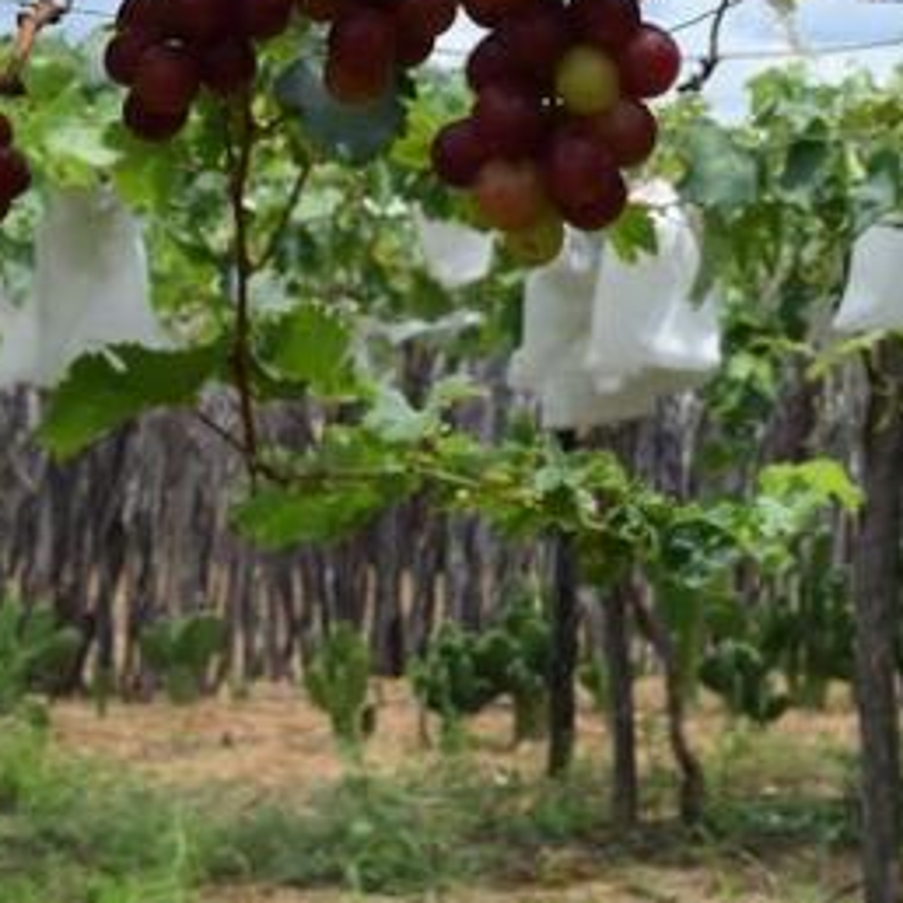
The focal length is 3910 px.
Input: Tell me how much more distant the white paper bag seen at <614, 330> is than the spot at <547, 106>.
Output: 2.57 meters
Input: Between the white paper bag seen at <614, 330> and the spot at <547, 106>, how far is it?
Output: 2.59 meters
